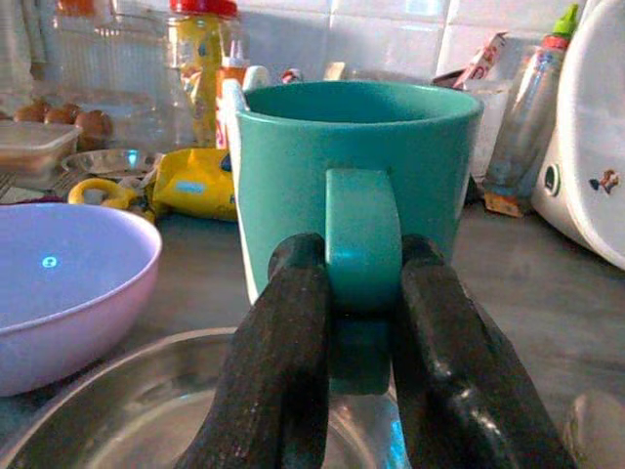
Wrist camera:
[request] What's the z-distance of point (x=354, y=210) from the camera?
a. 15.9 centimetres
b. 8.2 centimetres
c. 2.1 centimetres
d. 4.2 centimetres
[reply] b. 8.2 centimetres
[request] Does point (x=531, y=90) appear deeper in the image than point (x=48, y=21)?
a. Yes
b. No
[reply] b. No
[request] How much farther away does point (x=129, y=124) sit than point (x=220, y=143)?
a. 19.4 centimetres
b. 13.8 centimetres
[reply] b. 13.8 centimetres
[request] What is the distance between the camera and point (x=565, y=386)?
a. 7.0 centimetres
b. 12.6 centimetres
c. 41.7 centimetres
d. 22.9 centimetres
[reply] d. 22.9 centimetres
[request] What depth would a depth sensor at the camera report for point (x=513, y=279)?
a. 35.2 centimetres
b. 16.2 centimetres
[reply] a. 35.2 centimetres
